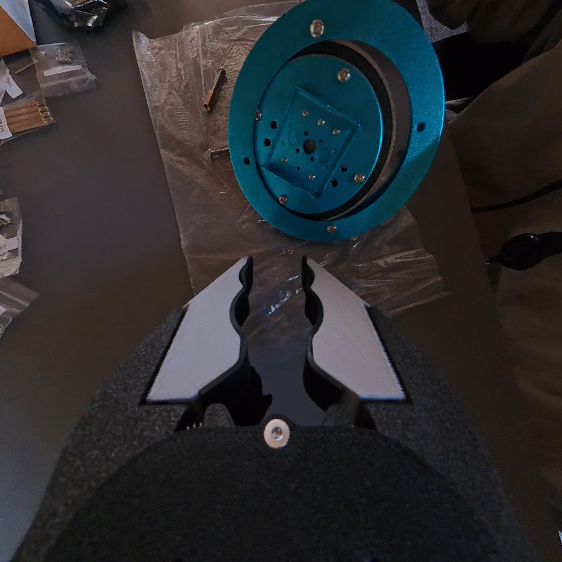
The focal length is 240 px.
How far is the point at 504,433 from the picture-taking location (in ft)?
0.501

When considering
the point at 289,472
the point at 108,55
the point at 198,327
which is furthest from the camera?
the point at 108,55

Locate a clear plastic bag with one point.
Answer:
(182, 128)

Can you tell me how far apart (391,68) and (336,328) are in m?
0.125

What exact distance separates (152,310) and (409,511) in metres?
0.174

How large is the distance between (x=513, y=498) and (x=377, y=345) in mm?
173

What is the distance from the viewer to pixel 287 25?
0.110m

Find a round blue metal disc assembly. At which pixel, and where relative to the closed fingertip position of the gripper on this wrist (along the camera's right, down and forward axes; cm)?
[335,121], offset (2.8, -6.8, -3.0)

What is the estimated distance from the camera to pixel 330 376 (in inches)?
2.68

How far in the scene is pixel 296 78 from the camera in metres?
0.118

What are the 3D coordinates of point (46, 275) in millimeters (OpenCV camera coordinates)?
(-175, -4, 175)

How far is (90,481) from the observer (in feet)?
0.156

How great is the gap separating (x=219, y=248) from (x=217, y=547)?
161 mm

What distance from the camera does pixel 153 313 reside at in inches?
6.68

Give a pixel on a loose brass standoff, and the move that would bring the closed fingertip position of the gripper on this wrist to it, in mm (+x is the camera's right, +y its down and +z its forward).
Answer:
[215, 90], offset (-57, -153, 54)

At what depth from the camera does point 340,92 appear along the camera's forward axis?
11.7cm

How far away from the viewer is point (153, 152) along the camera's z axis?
196 millimetres

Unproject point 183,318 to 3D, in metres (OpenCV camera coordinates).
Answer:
(-0.036, 0.014, 0.087)

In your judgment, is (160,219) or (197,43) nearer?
(160,219)

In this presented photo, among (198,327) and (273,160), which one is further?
(273,160)
